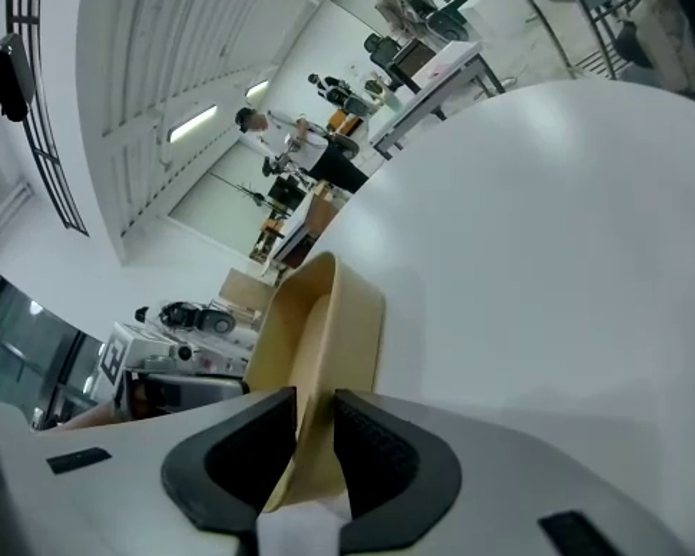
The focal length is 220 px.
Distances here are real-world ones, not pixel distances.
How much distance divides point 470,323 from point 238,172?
18.375 feet

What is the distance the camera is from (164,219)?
9.496ft

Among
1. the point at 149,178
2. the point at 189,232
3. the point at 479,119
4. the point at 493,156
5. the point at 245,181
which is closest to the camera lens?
the point at 493,156

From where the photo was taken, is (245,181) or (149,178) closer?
(149,178)

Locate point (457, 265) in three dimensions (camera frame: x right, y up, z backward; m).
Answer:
(0.068, 0.008, -0.129)

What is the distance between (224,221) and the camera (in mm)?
3769

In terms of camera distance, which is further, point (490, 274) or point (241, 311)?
point (241, 311)

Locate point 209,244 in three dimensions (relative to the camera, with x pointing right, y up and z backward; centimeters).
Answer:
(-242.4, 62.0, -335.5)

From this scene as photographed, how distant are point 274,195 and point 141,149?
2.980m

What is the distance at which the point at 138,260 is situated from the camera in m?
2.431

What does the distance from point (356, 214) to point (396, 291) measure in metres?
0.153

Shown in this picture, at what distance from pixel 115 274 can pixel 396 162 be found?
393.1cm

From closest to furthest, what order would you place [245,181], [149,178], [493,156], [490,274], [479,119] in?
[490,274] < [493,156] < [479,119] < [149,178] < [245,181]

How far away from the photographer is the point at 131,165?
1.732 metres

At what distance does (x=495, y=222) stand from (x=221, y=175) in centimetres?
538.5

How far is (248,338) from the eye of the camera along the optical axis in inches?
103.37

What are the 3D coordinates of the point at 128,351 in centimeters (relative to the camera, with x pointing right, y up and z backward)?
(-22.1, -7.6, -14.8)

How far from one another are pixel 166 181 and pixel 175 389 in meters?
4.519

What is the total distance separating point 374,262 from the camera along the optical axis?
0.652 feet

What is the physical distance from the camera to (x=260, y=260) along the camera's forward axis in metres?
3.886

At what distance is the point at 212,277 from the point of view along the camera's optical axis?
3.197 m

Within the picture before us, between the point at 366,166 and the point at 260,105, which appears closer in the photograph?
the point at 366,166

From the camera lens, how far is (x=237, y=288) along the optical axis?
3.377 m
